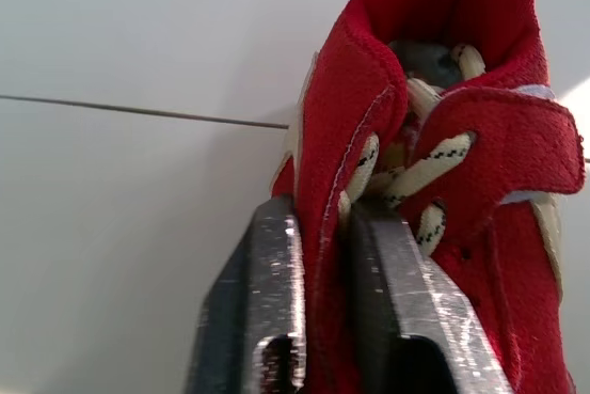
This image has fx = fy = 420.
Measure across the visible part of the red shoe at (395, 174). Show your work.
True span ≈ 6.6 cm
Edges: (277, 174), (583, 174)
Apparent span = 583 - 277 = 306 px
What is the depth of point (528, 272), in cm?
8.3
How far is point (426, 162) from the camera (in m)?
0.085
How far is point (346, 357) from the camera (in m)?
0.071
